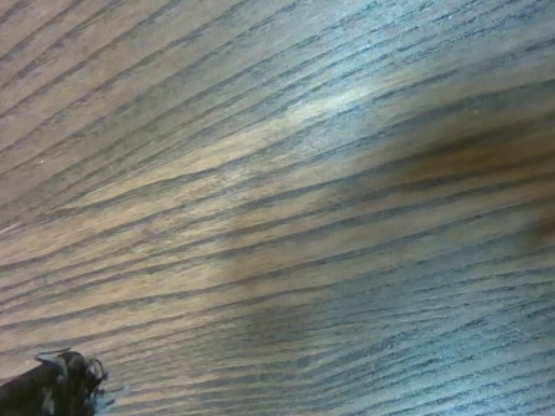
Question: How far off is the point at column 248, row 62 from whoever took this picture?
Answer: Estimated at 138 millimetres.

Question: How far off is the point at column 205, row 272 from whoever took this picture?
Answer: Estimated at 158 millimetres.

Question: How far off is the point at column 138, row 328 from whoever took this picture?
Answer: Estimated at 172 millimetres.

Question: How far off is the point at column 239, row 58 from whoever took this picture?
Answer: Estimated at 139 millimetres.

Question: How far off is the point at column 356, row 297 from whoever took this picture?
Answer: Estimated at 143 millimetres.

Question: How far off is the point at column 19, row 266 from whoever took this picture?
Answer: Estimated at 183 millimetres.

